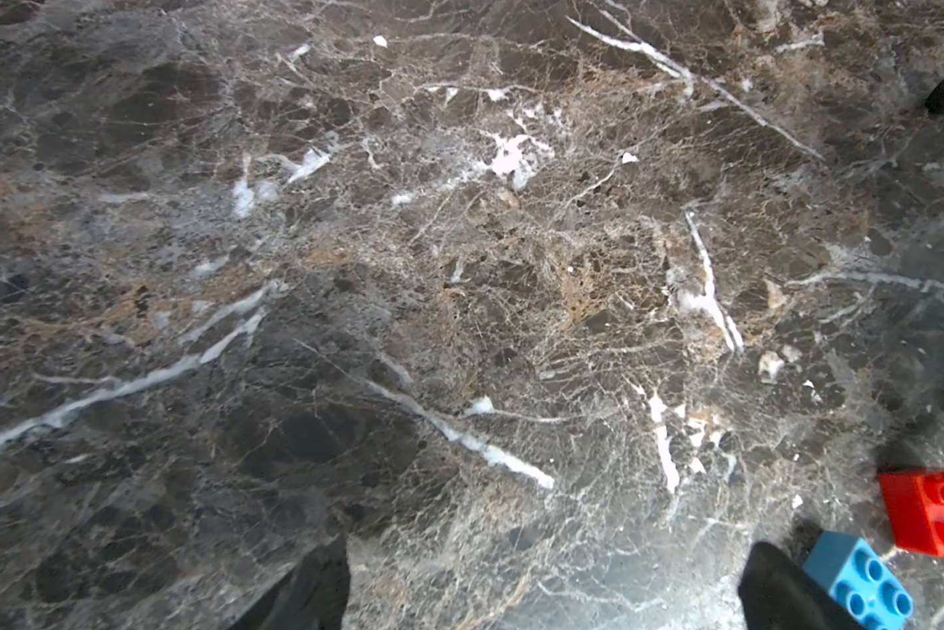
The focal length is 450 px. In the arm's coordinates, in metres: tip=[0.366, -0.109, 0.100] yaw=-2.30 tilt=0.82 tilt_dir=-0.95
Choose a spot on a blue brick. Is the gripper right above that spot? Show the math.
Blue brick: pixel (864, 587)
Where the gripper would land: (487, 522)
Gap right in the image ≈ 0.152 m
Gap up in the image ≈ -0.025 m
Image right, in the arm's axes = (cos(yaw), sin(yaw)) = (cos(-2.30), sin(-2.30)) = (-0.666, -0.746)
Image up, in the arm's axes = (-sin(yaw), cos(yaw)) = (0.746, -0.666)
Move = gap right × image right + gap up × image up = 0.152 × (-0.666, -0.746) + (-0.025) × (0.746, -0.666) = (-0.120, -0.097) m
Target = tip + move = (0.366, -0.109) + (-0.120, -0.097) = (0.246, -0.206) m
Distance to move = √((-0.120)² + (-0.097)²) = 0.154 m
Lined up (within 0.02 m)? 0.154 ≥ 0.02, so no
